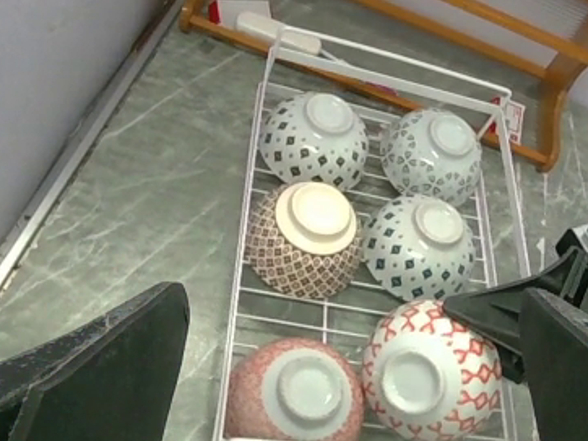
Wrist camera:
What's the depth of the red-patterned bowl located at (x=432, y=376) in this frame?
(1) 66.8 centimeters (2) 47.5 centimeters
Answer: 2
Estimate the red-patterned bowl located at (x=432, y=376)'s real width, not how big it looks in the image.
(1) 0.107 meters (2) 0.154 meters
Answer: 1
